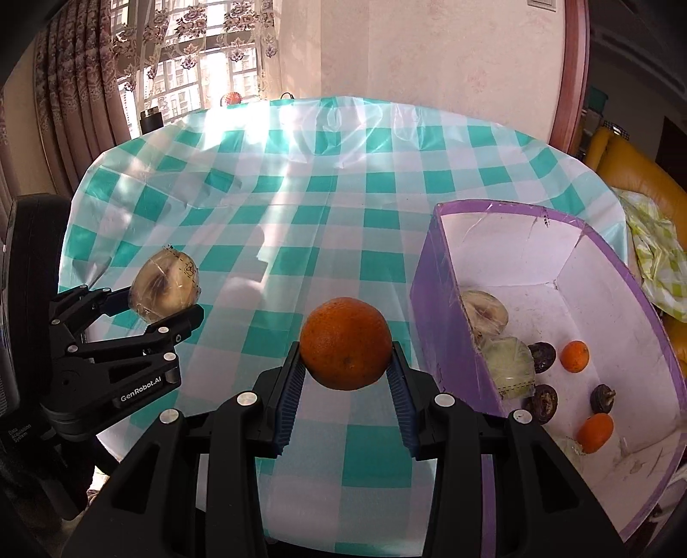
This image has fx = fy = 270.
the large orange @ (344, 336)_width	1.4 inches
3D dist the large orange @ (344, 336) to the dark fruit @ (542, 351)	9.5 inches
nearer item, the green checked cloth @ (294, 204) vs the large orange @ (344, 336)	The large orange
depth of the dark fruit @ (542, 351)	8.4 inches
